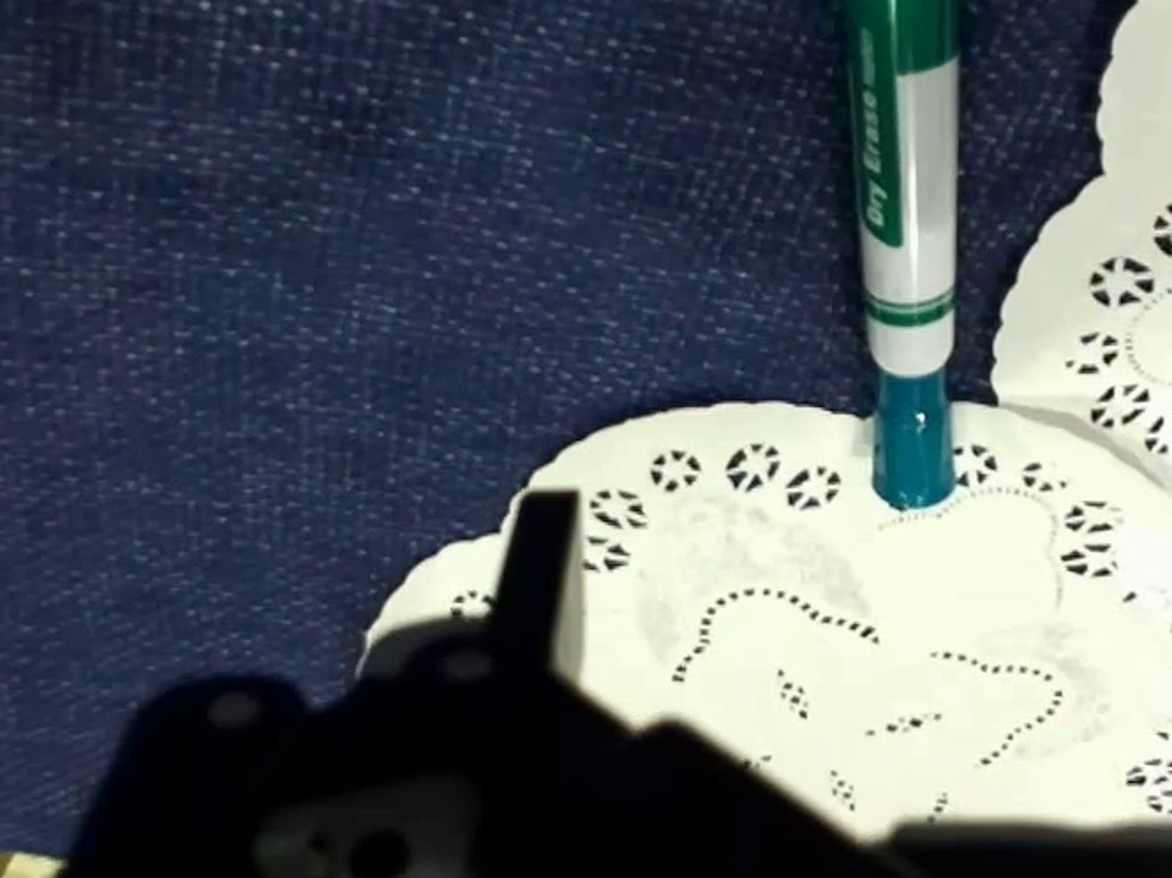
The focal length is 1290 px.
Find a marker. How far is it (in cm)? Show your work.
Pixel: (912, 178)
Opposite edges: (854, 174), (957, 176)
Size in the image = sqrt((957 - 854)**2 + (176 - 174)**2) = 103 px
Actual size ~ 1.8 cm
Distance = focal length * actual size / size in the image = 1290 * 1.8 / 103 = 22.5 cm
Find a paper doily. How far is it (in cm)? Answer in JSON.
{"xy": [850, 619], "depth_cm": 31.5}
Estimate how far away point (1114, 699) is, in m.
0.34
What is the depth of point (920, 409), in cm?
26.1
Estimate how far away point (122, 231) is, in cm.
23.8
